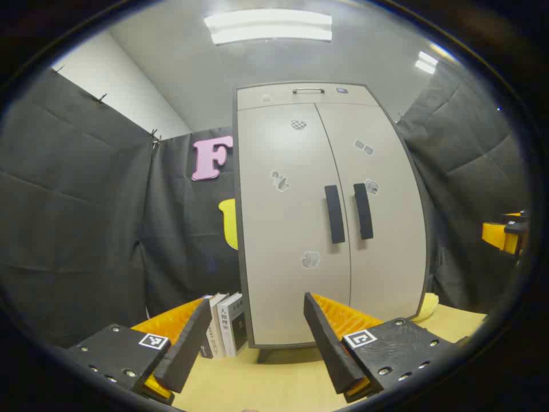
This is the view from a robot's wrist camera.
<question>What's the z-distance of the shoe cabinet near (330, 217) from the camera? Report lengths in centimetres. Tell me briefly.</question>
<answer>41.0cm or so.</answer>
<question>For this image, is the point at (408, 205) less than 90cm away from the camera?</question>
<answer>Yes</answer>
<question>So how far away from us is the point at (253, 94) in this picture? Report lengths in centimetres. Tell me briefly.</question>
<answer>Around 56.3cm.</answer>
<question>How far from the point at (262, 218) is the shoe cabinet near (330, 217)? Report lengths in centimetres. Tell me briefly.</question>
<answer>roughly 16.7cm</answer>
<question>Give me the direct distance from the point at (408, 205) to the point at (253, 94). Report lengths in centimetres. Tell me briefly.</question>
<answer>roughly 66.9cm</answer>
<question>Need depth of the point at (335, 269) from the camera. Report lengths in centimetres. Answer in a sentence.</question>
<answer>I'd say 41.2cm.</answer>
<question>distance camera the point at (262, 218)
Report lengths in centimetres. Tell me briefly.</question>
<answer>Depth: 45.7cm.</answer>
